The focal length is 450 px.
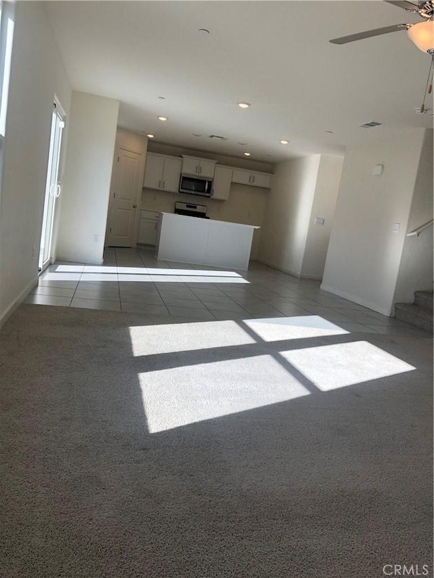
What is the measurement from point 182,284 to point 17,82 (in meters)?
3.65

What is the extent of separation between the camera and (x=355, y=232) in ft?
23.4

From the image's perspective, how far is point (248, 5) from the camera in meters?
3.23

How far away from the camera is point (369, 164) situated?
6.98 m

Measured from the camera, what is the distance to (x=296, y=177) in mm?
9945

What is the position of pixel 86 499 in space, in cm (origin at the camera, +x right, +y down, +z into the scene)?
(-45, 73, 158)

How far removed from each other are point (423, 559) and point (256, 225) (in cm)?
1054

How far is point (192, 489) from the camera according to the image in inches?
68.4

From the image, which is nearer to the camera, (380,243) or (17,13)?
(17,13)

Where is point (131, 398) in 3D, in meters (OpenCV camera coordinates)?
(-0.47, 0.59, 2.47)

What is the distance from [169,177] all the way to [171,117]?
3.29 meters

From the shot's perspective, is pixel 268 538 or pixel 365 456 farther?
pixel 365 456

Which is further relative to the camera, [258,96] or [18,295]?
[258,96]

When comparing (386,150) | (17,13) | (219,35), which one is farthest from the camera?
(386,150)

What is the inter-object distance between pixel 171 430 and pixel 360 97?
4.32 metres

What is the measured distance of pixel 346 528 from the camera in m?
1.65

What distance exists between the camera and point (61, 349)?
3031 mm

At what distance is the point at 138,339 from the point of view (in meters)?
3.51

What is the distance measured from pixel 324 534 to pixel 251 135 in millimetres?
7501

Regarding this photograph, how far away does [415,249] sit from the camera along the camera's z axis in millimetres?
6137

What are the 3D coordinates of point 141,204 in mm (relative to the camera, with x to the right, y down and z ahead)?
(-1815, -2018, 10914)

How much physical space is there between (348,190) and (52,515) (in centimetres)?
700

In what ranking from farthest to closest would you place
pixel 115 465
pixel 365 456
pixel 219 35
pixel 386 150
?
pixel 386 150
pixel 219 35
pixel 365 456
pixel 115 465
